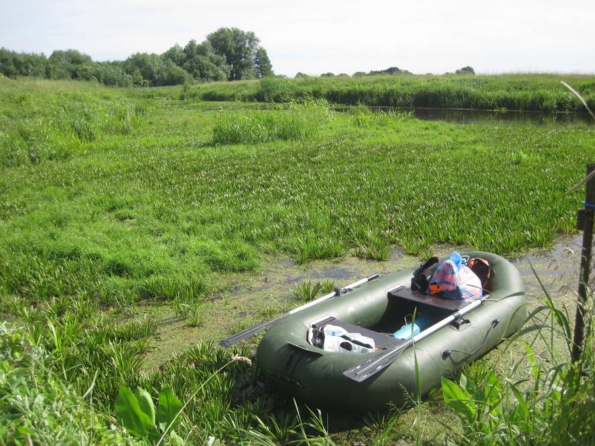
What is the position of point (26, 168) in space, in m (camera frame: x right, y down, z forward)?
(-5.85, -1.18, 10.99)

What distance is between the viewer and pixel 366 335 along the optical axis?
3.55m

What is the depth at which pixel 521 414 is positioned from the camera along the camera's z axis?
2.30 m

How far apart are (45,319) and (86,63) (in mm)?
60555

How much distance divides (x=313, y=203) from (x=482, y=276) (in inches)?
137

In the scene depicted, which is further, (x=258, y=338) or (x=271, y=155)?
(x=271, y=155)

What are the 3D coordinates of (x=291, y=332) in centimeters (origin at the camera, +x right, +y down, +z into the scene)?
(-4, 73, 340)

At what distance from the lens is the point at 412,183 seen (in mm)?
8336

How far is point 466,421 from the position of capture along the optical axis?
254 centimetres

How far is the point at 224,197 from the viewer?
316 inches

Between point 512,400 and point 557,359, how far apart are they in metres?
0.64

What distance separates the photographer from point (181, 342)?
4199mm

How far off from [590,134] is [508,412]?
42.4 ft

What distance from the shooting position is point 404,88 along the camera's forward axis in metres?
29.3

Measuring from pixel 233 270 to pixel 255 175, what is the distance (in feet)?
13.4

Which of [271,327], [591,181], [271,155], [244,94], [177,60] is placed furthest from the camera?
[177,60]

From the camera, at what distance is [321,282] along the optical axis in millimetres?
5184

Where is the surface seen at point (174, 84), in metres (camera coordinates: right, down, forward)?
(-14.90, -16.85, 61.75)

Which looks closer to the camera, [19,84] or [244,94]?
[19,84]

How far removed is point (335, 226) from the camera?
6613 millimetres

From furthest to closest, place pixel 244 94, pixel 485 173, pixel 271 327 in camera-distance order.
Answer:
pixel 244 94, pixel 485 173, pixel 271 327

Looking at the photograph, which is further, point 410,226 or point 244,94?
point 244,94

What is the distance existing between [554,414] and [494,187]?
248 inches
